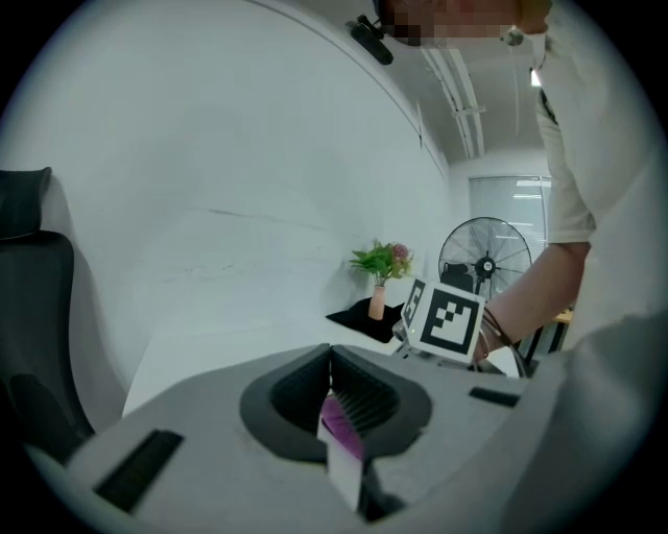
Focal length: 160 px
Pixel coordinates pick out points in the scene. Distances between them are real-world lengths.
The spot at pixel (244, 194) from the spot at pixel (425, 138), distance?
1797 millimeters

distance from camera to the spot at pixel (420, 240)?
1149 millimeters

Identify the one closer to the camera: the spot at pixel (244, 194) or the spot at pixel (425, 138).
The spot at pixel (244, 194)

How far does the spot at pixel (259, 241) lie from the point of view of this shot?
390 millimeters

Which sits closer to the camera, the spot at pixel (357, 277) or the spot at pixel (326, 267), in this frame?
The spot at pixel (326, 267)

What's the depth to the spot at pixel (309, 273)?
505 millimeters

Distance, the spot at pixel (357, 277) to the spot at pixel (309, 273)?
244 millimeters

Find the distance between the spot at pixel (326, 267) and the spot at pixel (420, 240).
950 millimeters

